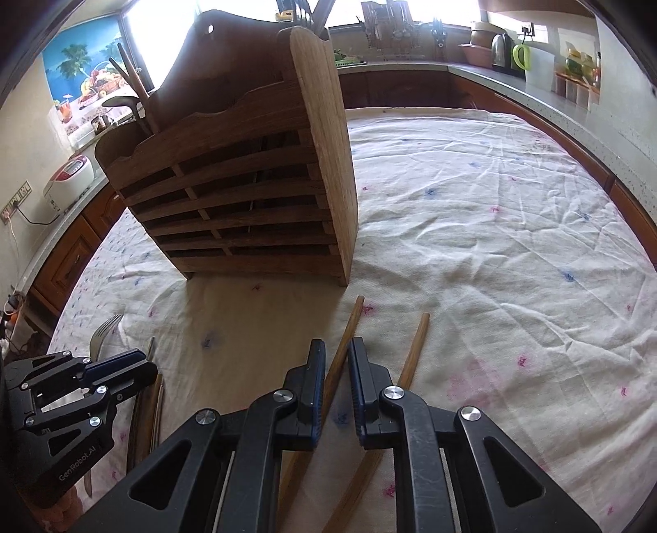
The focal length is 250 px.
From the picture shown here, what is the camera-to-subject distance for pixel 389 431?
65 millimetres

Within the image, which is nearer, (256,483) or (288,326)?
(256,483)

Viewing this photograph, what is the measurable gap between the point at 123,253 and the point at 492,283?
0.397 m

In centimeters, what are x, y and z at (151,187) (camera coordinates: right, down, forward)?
(-10.7, -5.5, 11.2)

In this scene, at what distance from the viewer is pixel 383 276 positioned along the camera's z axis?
0.151 m

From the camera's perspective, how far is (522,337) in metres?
0.107

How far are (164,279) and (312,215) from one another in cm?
16.6

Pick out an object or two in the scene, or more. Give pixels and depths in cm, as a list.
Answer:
- wooden chopstick (349, 328): 13.4 cm

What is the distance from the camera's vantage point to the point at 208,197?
11.3cm

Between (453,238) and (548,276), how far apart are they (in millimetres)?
75

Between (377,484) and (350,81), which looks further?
(350,81)

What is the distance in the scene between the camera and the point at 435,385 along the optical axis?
0.349 ft

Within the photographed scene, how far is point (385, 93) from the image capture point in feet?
2.772

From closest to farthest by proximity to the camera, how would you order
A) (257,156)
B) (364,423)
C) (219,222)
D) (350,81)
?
1. (364,423)
2. (257,156)
3. (219,222)
4. (350,81)

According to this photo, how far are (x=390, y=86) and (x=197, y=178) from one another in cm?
109.2

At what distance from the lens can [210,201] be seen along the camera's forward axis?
11.5 cm

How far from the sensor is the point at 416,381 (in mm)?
110

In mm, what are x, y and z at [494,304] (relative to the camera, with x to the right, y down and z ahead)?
(91, 13, 123)
